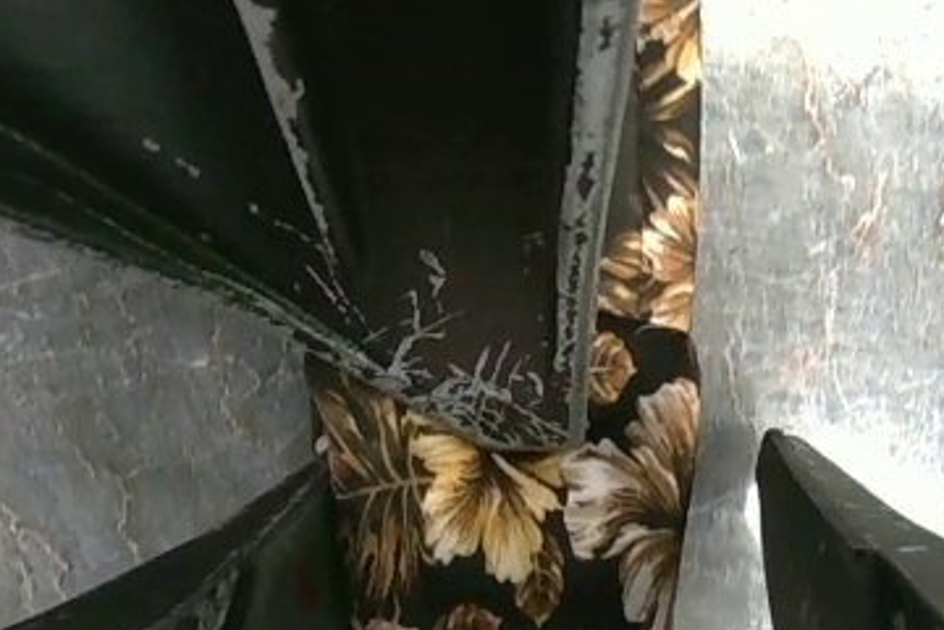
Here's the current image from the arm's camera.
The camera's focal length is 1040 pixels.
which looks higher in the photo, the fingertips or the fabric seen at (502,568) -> The fingertips.
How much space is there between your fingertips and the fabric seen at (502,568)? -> About 2.9 cm.
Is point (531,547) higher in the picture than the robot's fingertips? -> No.
